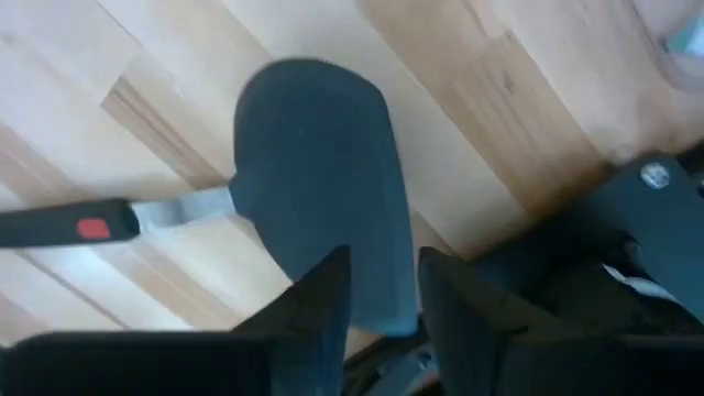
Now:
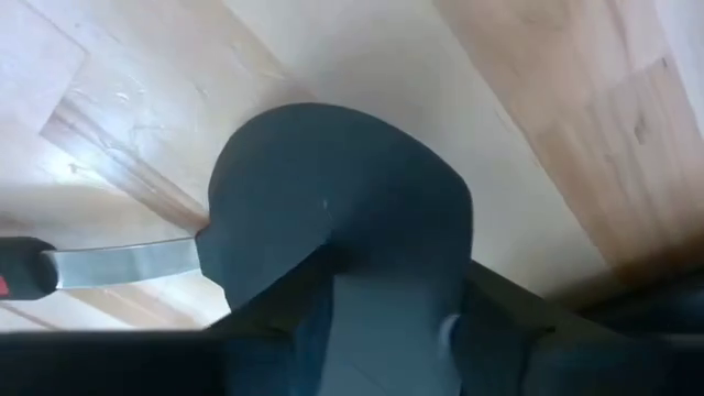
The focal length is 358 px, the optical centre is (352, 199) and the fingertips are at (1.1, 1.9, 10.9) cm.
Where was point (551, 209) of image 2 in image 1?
[464, 154]
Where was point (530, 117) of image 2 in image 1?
[431, 78]
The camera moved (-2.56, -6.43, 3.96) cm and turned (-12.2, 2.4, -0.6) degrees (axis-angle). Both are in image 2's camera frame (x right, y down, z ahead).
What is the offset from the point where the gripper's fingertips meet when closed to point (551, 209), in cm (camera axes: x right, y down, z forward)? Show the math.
Same point in image 1: (464, 154)
Lens distortion: small
Without the rotation = (464, 154) rotated by (12.2, -2.4, 0.6) degrees = (454, 75)
Shift in y = 75 - 209 = -134 px
Pixels from centre = 75 - 199 = -124 px
Depth = (focal length * move down - pixels from centre * move ahead) / shift = (358 * (-6.43) - (-124) * 3.96) / (-134) = (-2301.94 - (-491.04)) / (-134) = -1810.9 / (-134) = 13.5 cm
Right of the camera = (x - centre x) * depth / focal length = (551 - 352) * 13.5 / 358 = 7.5 cm
Down from the camera = (y - centre y) * depth / focal length = (209 - 199) * 13.5 / 358 = 0.4 cm
Offset = (right, down, depth) - fingertips = (7.5, 0.4, 13.5) - (1.1, 1.9, 10.9) = (6.4, -1.5, 2.6) cm
Would the fingertips close on that exact spot? no
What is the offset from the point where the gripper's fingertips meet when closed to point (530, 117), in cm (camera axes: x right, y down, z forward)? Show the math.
Same point in image 1: (431, 78)
Lens distortion: small
Without the rotation = (431, 78) rotated by (12.2, -2.4, 0.6) degrees = (424, -13)
Shift in y = -13 - 117 = -130 px
Pixels from centre = -13 - 199 = -212 px
Depth = (focal length * move down - pixels from centre * move ahead) / shift = (358 * (-6.43) - (-212) * 3.96) / (-130) = (-2301.94 - (-839.52)) / (-130) = -1462.42 / (-130) = 11.2 cm
Right of the camera = (x - centre x) * depth / focal length = (530 - 352) * 11.2 / 358 = 5.6 cm
Down from the camera = (y - centre y) * depth / focal length = (117 - 199) * 11.2 / 358 = -2.6 cm
Offset = (right, down, depth) - fingertips = (5.6, -2.6, 11.2) - (1.1, 1.9, 10.9) = (4.5, -4.5, 0.3) cm
Would the fingertips close on that exact spot? no
